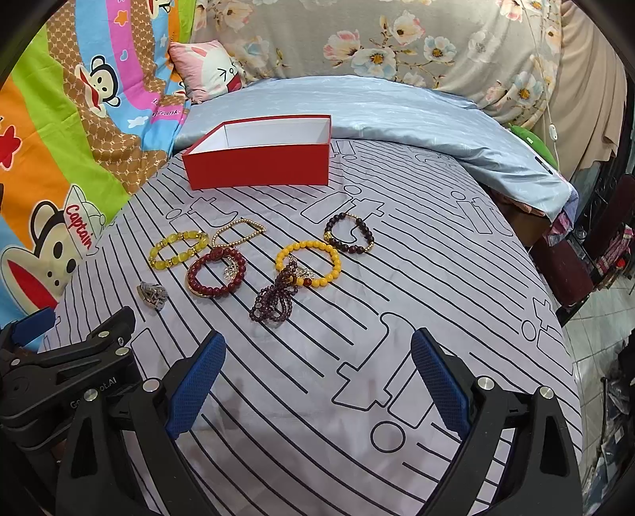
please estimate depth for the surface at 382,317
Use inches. That's 8.2 inches.
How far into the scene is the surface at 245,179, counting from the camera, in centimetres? It's about 34.3 centimetres away.
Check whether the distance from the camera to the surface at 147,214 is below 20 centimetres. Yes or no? no
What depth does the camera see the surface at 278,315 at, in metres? The surface at 278,315 sits about 0.212 metres away.
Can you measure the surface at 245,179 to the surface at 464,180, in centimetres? It comes to 38.8 centimetres.
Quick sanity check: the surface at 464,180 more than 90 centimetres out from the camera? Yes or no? no
